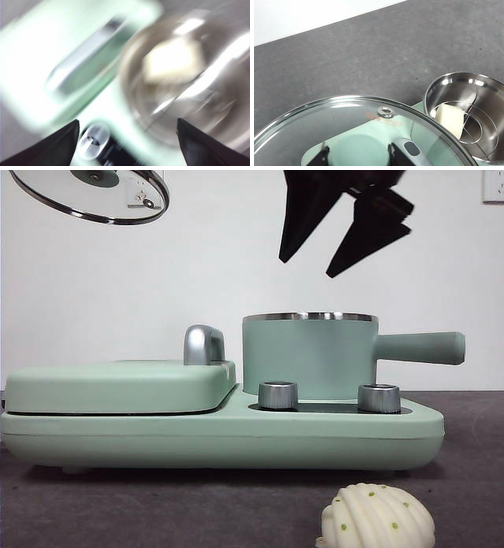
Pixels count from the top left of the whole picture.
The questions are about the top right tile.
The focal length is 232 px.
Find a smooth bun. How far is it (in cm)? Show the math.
Location: (448, 120)
Edges: (438, 106), (463, 127)
Size in the image = sqrt((463 - 438)^2 + (127 - 106)^2) = 33 px
Real size: about 4.8 cm
Distance = focal length * real size / size in the image = 232 * 4.8 / 33 = 33.7 cm
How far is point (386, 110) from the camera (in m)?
0.176
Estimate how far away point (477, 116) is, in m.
0.406
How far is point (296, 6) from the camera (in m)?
0.585
